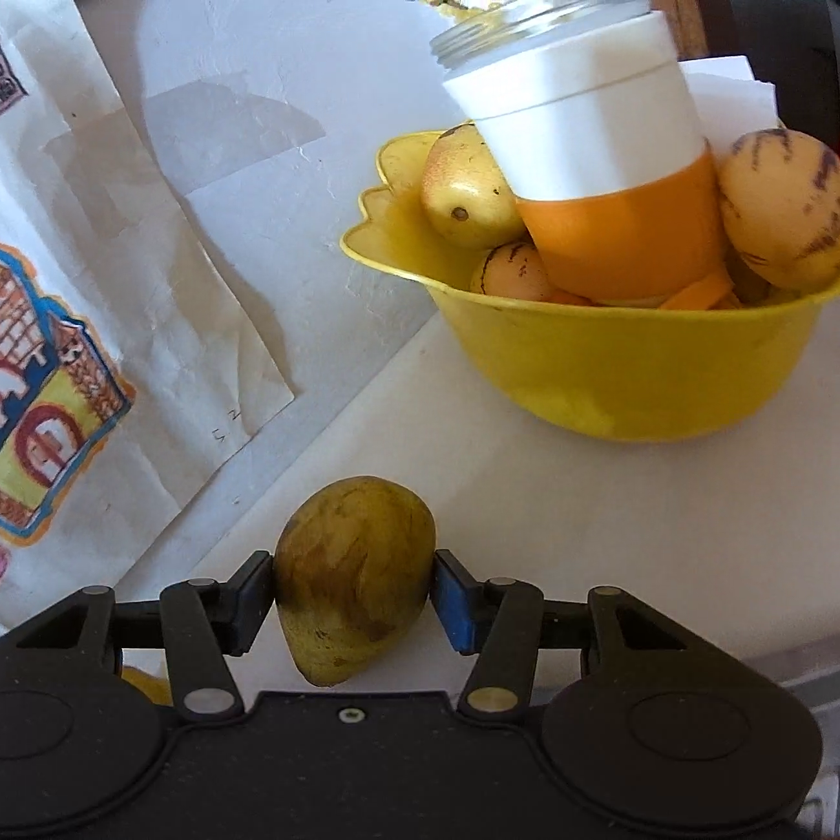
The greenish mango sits 12.0 cm from the camera.
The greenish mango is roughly 4.2 cm across.
